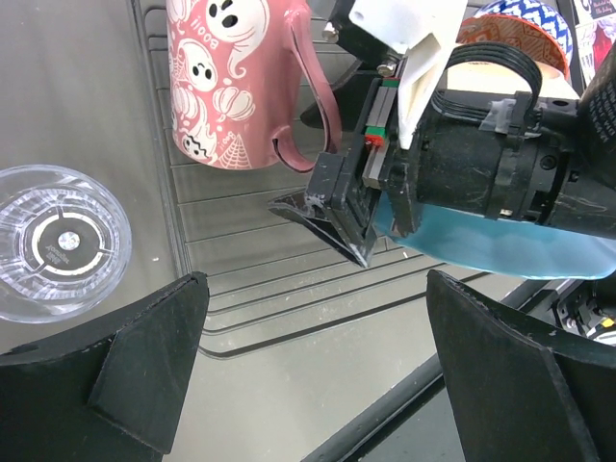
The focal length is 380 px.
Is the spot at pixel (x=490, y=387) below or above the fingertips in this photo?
below
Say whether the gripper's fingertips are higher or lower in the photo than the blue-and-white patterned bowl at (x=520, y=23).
lower
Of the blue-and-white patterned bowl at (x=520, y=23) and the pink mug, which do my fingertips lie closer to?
the pink mug
